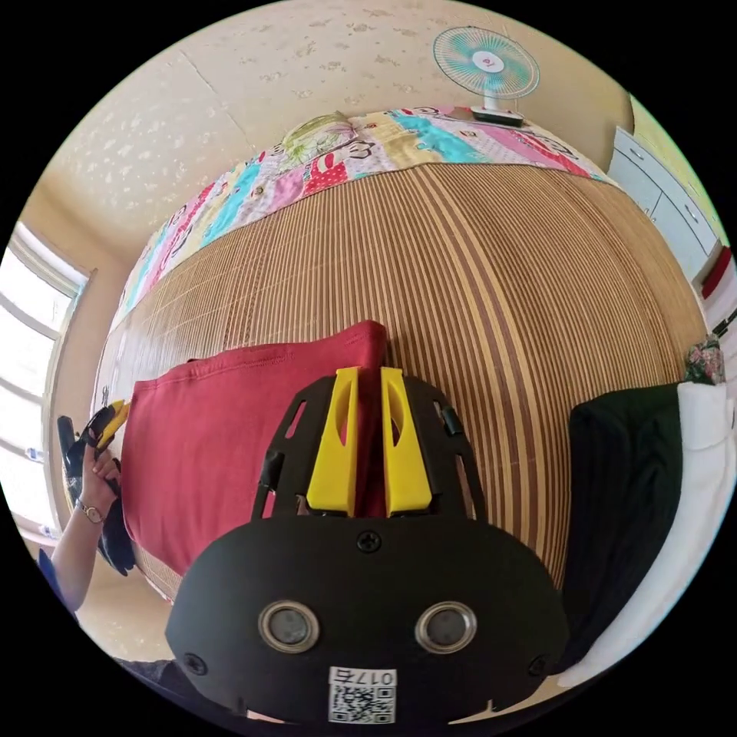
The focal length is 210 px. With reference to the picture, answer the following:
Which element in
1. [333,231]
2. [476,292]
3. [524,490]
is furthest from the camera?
[333,231]

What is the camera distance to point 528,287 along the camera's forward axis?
201 millimetres

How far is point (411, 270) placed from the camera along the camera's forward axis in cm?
24.0

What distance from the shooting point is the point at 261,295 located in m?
0.291

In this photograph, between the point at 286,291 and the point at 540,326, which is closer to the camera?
the point at 540,326

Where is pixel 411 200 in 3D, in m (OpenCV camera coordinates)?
(0.068, -0.290, 0.286)

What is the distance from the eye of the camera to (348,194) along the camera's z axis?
12.79 inches

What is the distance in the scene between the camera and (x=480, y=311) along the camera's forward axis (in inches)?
8.20

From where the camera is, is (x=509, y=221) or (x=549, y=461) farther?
(x=509, y=221)

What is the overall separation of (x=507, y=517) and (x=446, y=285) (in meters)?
0.251

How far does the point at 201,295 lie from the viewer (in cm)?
34.4

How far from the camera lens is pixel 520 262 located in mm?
211

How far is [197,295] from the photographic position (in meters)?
0.349

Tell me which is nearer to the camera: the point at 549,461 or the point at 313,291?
the point at 549,461

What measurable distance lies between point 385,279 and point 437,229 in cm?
11.8

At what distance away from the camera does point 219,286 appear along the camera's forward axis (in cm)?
33.3

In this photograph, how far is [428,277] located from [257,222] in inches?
16.86

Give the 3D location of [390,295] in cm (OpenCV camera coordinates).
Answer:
(2.3, -9.1, 23.7)

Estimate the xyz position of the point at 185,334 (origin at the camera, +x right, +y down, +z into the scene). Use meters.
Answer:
(-0.360, -0.079, 0.322)

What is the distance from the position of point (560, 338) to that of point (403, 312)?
182 mm

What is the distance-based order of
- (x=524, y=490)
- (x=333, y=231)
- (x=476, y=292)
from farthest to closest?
(x=333, y=231)
(x=476, y=292)
(x=524, y=490)

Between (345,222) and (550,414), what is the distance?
0.381 meters

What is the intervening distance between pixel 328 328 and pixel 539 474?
27.0 cm
